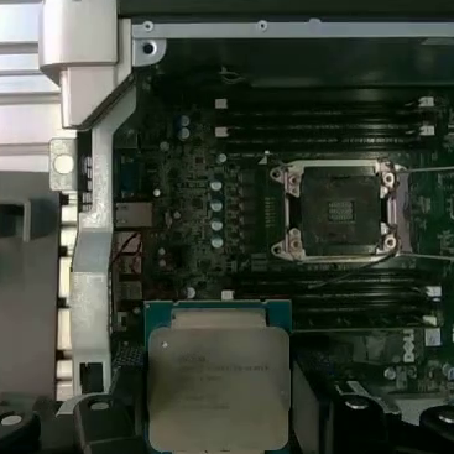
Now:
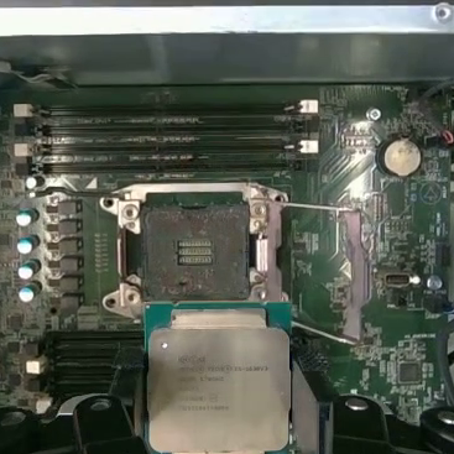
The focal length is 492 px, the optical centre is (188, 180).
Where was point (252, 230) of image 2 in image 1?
[383, 195]
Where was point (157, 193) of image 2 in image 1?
[312, 167]
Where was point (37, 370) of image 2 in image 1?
[230, 297]
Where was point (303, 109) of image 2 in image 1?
[422, 104]
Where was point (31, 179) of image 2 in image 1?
[222, 155]
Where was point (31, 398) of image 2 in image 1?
hidden
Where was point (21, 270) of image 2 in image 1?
[213, 224]
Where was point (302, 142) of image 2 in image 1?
[422, 128]
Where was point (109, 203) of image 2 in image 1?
[276, 174]
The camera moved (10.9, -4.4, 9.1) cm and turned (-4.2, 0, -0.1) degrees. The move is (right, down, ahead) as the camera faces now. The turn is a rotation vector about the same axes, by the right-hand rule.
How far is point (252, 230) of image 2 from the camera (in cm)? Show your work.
Match in image 1: (383, 195)
Lens distortion: small
Without the rotation = (383, 195) rotated by (4.2, 0, 0.1) degrees = (383, 159)
Parallax in x = 383 - 252 = 131 px
Pixels from centre = 383 - 188 = 195 px
Depth = (focal length * move right - pixels from centre * move ahead) / parallax = (492 * 10.9 - 195 * 9.1) / 131 = (5362.8 - 1774.5) / 131 = 3588.3 / 131 = 27.4 cm
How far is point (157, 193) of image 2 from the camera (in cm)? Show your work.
Match in image 1: (312, 167)
Lens distortion: small
Without the rotation = (312, 167) rotated by (4.2, 0, 0.1) degrees = (313, 131)
Parallax in x = 313 - 157 = 156 px
Pixels from centre = 313 - 188 = 125 px
Depth = (focal length * move right - pixels from centre * move ahead) / parallax = (492 * 10.9 - 125 * 9.1) / 156 = (5362.8 - 1137.5) / 156 = 4225.3 / 156 = 27.1 cm
